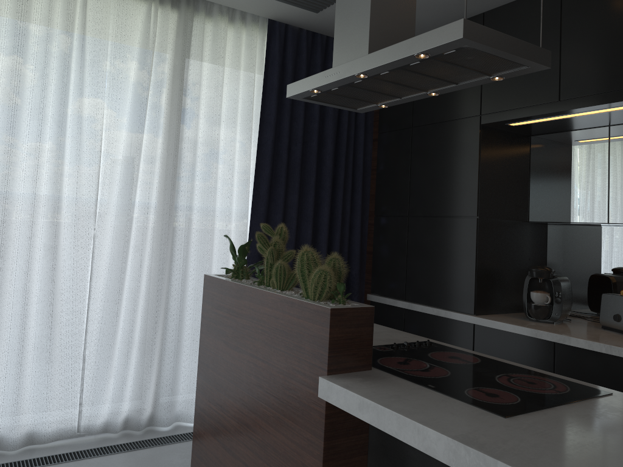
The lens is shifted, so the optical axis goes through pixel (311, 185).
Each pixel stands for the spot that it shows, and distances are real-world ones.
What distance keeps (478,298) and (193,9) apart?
2417 millimetres

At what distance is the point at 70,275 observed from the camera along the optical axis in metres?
2.89

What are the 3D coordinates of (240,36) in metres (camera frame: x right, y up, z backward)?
(-0.46, 0.96, -3.46)

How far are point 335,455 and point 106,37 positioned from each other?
249 centimetres

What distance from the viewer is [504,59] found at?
1801 millimetres

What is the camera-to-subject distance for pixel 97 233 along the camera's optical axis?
2.95m

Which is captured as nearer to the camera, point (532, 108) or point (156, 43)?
point (532, 108)

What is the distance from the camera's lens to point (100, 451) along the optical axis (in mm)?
2778

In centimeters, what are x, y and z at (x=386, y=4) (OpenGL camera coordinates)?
(31, 75, -221)

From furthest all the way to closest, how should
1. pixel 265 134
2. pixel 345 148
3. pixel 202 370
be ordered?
pixel 345 148, pixel 265 134, pixel 202 370

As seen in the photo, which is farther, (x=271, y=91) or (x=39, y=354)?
(x=271, y=91)

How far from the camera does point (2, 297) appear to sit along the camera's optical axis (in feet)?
8.83

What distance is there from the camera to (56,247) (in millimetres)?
2813

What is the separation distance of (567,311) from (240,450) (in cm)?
194

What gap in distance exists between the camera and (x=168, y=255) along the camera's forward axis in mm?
3146

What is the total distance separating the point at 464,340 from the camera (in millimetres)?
3110

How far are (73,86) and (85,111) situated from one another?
148 mm

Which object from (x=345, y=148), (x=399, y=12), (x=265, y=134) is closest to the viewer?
(x=399, y=12)

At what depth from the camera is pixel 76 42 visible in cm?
296

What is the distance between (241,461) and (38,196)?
170 cm

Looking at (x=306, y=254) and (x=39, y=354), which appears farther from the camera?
(x=39, y=354)

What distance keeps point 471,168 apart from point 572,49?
836mm

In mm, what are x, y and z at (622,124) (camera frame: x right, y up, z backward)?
(1702, 335, -2938)
